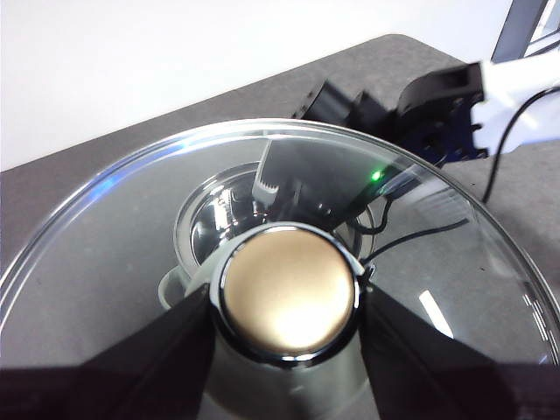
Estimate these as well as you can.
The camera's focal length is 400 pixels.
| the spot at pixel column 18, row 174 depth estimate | 73 cm |
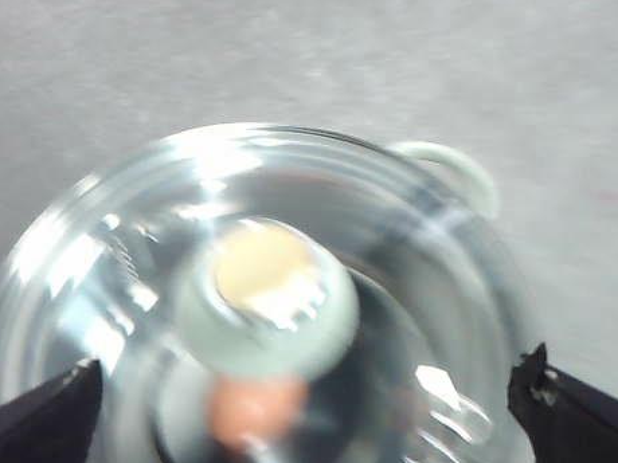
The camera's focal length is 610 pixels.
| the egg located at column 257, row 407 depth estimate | 33 cm |
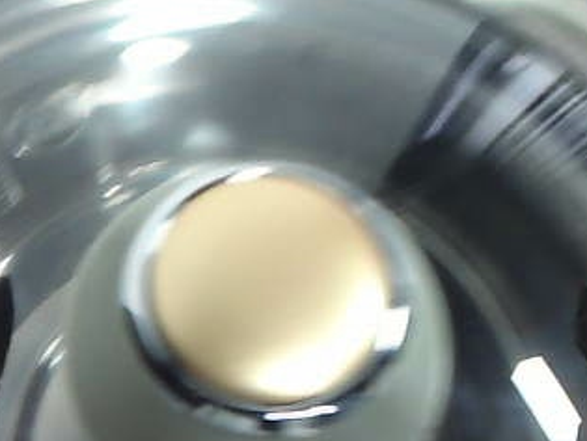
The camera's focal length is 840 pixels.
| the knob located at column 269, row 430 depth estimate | 14 cm |
